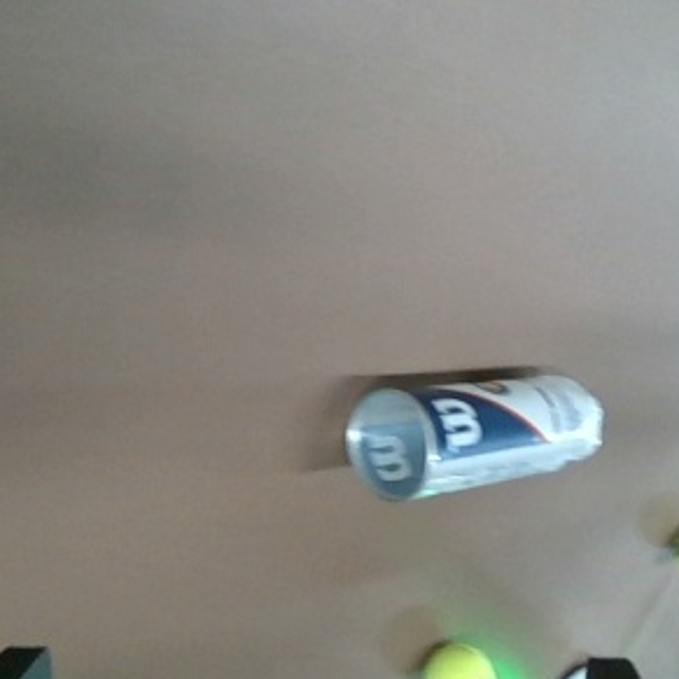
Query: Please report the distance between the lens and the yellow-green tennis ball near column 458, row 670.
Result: 87.2 cm.
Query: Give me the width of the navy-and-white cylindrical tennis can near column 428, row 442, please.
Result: 7.2 cm.
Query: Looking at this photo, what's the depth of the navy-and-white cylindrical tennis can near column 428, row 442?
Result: 60.1 cm.
